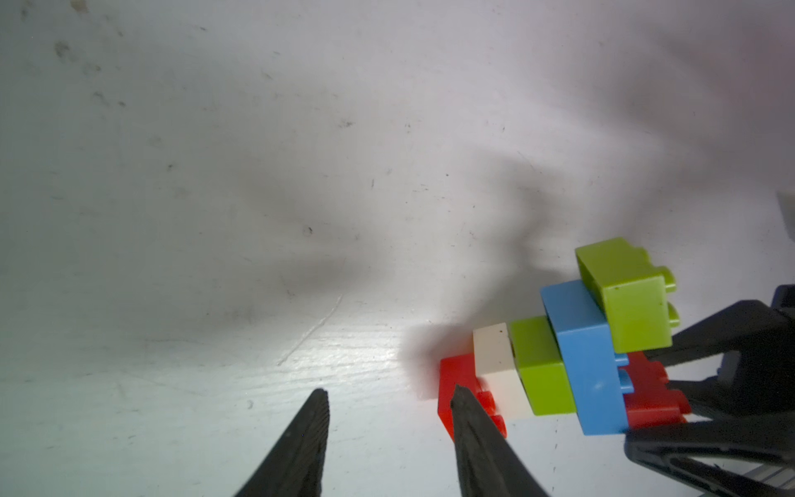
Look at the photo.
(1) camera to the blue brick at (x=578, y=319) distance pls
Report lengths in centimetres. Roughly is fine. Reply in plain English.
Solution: Looking through the camera, the blue brick at (x=578, y=319) is about 12 cm away.
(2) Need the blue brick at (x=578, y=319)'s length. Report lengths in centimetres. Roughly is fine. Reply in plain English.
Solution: The overall length of the blue brick at (x=578, y=319) works out to 7 cm.
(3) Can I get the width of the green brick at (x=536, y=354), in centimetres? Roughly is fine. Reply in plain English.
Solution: The width across the green brick at (x=536, y=354) works out to 2 cm.
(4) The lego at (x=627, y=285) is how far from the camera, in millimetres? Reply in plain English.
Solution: From the lens, the lego at (x=627, y=285) is about 105 mm away.
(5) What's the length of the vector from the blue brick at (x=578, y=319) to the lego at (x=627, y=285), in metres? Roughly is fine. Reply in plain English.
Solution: Between the blue brick at (x=578, y=319) and the lego at (x=627, y=285), the distance is 0.02 m.
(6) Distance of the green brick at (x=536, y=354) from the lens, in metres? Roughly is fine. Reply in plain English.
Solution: The estimated depth of the green brick at (x=536, y=354) from the camera is 0.12 m.
